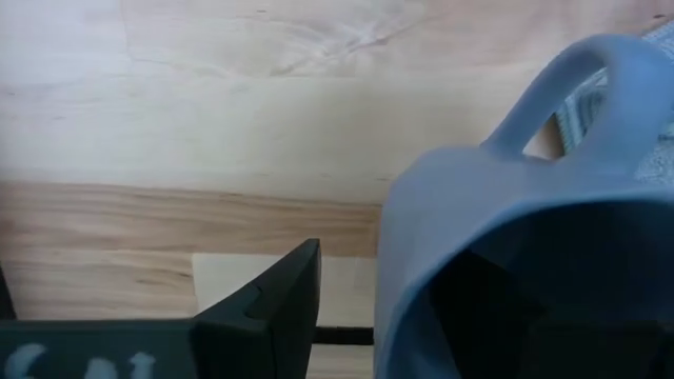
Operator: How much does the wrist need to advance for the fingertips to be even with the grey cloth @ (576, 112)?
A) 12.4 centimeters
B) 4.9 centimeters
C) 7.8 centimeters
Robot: B
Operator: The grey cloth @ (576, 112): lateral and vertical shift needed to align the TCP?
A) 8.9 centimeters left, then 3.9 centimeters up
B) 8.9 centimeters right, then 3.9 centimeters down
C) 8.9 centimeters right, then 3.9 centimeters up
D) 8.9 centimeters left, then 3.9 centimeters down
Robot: C
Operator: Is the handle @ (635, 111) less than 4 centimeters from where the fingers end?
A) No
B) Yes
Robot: A
